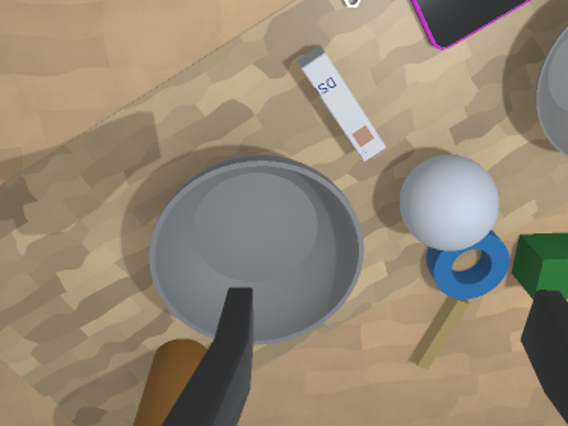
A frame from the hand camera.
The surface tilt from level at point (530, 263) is 90°.
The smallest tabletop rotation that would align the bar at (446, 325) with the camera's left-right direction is 67°.
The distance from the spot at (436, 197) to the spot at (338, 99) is 3.5 inches.
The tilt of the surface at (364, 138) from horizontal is 0°.
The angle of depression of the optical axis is 62°.
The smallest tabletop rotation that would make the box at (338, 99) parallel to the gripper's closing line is 55°.
